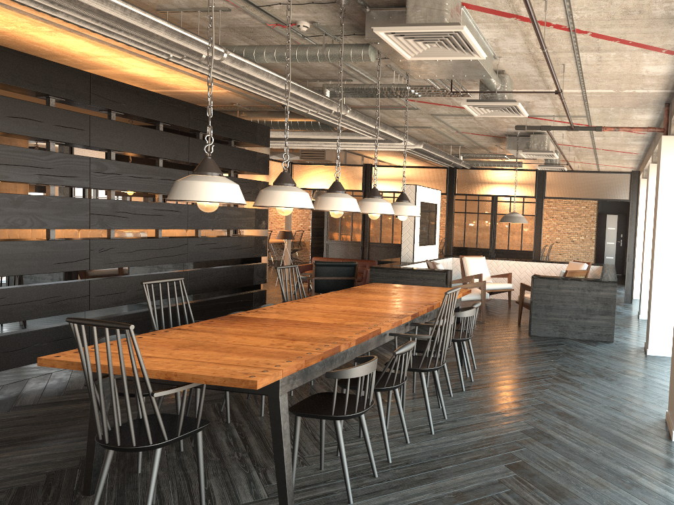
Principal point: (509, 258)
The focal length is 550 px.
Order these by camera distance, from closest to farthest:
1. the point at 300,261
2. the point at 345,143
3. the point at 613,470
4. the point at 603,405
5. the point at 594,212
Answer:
the point at 613,470 < the point at 603,405 < the point at 345,143 < the point at 594,212 < the point at 300,261

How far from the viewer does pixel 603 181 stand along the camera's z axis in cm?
1143

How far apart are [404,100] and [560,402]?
4.55 m

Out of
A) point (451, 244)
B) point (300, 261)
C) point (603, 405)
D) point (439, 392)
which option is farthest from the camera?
point (300, 261)

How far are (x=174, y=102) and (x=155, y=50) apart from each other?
6.72 feet

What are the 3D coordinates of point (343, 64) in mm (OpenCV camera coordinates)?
(-1733, -2009, 5668)

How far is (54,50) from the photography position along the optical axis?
5643mm

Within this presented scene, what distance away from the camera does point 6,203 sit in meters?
4.43

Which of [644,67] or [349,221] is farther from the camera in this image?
[349,221]

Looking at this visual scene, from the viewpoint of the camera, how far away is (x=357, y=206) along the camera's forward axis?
409 cm

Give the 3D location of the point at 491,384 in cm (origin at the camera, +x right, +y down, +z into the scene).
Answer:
(-18, 120, 518)

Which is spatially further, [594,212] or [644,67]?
[594,212]

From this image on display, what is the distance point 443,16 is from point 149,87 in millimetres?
5614

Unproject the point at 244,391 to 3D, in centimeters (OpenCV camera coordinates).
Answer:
(-129, 65, 265)

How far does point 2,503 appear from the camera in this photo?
9.03 ft

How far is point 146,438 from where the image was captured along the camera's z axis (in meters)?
2.50

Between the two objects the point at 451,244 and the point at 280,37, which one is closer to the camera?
the point at 280,37

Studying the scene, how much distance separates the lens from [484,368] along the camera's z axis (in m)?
5.74

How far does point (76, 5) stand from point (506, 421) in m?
3.92

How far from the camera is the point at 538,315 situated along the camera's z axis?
7.56m

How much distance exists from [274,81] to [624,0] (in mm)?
3154

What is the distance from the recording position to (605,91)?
6313 millimetres

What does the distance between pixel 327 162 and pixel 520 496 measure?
35.2 feet
